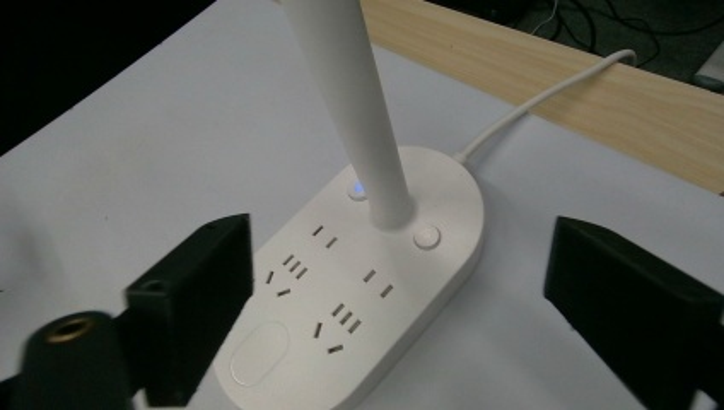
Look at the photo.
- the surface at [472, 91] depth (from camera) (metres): 0.288
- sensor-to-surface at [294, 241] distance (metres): 0.222
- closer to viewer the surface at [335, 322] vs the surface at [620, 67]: surface at [335, 322]
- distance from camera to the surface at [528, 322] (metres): 0.196
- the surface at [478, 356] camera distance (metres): 0.194
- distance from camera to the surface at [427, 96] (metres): 0.296
